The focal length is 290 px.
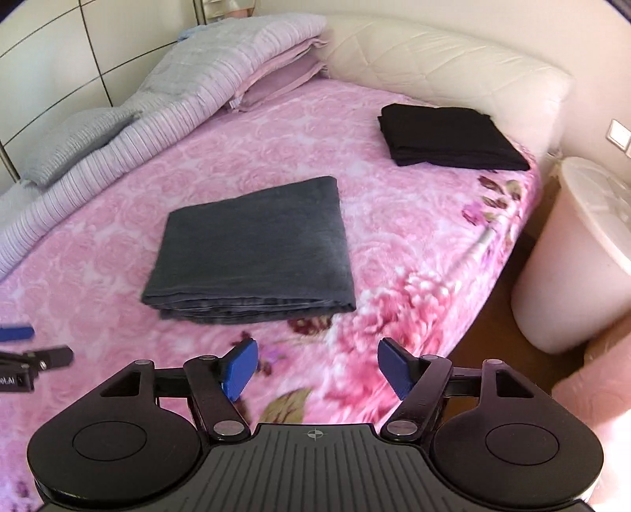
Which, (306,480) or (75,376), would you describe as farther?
(75,376)

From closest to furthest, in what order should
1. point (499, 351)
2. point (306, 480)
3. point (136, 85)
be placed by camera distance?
point (306, 480)
point (499, 351)
point (136, 85)

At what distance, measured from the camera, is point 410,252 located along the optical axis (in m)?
0.436

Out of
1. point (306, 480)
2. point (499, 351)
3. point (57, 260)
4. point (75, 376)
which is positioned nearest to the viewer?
point (306, 480)

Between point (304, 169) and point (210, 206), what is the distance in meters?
0.219

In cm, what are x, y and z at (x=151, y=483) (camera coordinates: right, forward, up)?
(-2.7, 3.6, -3.8)

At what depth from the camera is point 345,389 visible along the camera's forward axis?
0.324 m

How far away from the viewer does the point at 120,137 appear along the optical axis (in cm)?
65.9

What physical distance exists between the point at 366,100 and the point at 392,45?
0.824 ft

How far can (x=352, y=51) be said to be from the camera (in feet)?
2.828

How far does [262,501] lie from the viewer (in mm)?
37

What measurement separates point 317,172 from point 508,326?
0.853 meters

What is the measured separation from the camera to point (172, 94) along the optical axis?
76.9 centimetres

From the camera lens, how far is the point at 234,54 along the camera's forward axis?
72.1 cm

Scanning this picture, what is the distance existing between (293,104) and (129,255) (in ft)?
2.308

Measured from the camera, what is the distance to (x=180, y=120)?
28.30 inches

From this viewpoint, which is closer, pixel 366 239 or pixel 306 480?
pixel 306 480

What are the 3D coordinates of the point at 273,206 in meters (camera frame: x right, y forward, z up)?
(-0.055, 0.504, 0.113)

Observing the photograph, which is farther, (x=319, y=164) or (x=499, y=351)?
(x=499, y=351)

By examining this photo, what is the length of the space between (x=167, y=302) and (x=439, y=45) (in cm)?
101.7

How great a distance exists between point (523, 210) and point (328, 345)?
1.887ft

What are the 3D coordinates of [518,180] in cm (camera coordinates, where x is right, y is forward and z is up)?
(49.1, 51.8, 20.9)

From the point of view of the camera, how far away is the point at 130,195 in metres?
0.649
